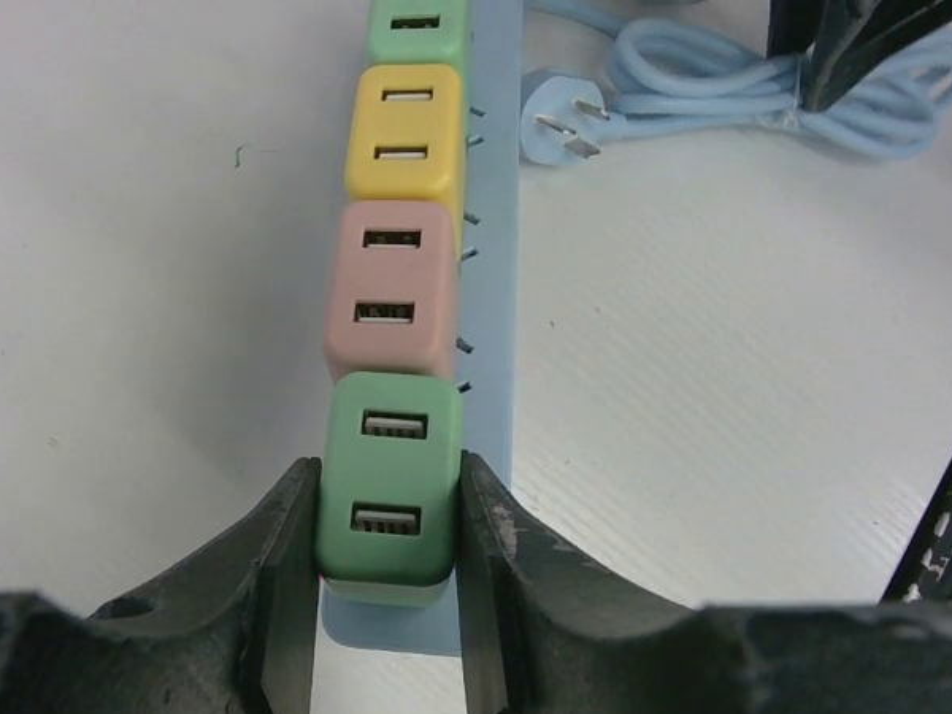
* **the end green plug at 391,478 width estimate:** 0.024 m
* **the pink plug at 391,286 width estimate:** 0.025 m
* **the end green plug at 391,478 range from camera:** 0.123 m
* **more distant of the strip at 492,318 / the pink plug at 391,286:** The strip
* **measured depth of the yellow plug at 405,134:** 0.149 m
